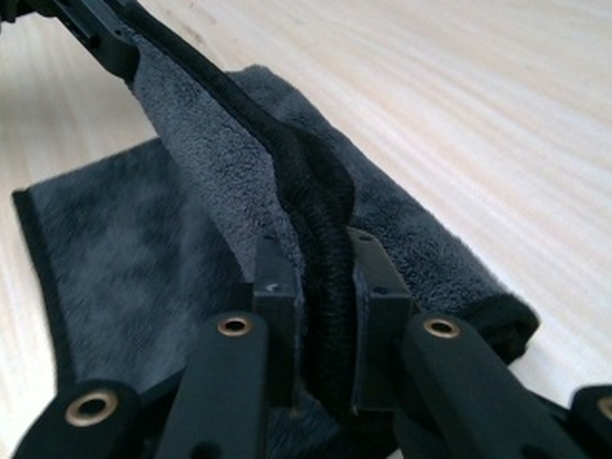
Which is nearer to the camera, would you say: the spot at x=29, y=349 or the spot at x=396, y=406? The spot at x=396, y=406.
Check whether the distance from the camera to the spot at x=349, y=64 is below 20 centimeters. Nope.
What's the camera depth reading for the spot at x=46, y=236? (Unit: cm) 20.4 centimeters.
